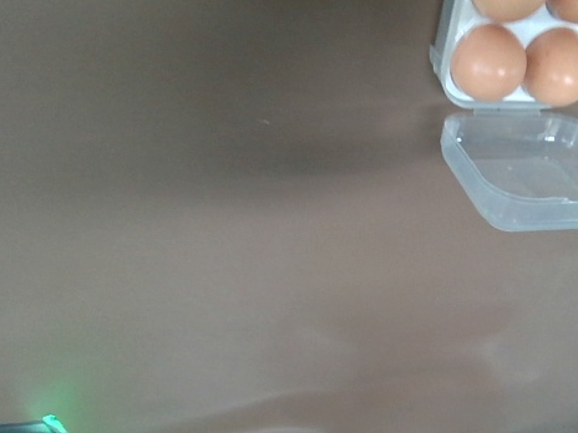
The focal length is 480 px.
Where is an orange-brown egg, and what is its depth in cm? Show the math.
Position in the image: (487, 65)
Endpoints: (462, 37), (513, 88)
Span in the image = sqrt((513 - 462)^2 + (88 - 37)^2) = 72 px
Actual span: about 4.1 cm
Depth = focal length * actual span / span in the image = 480 * 4.1 / 72 = 27.3 cm
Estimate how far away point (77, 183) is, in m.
0.334
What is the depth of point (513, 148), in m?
0.329
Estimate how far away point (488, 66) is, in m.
0.272
